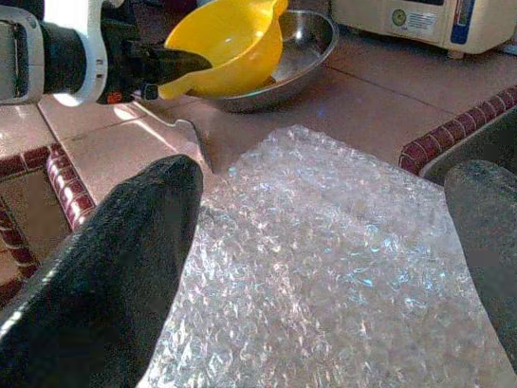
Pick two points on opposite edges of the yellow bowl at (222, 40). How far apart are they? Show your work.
Physical size ≈ 10.7 cm
Edge pixels: (166, 42), (281, 38)
Size in pixels = √((281 - 166)² + (42 - 38)²) = 115 px
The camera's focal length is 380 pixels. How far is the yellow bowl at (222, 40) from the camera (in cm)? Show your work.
Depth = focal length · physical size / size in pixels = 380 · 10.7 / 115 = 35.4 cm
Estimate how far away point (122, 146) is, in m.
0.308
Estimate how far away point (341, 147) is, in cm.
20.8
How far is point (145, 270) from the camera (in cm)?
6.6
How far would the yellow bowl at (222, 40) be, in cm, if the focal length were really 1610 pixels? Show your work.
Depth = focal length · physical size / size in pixels = 1610 · 10.7 / 115 = 149.8 cm
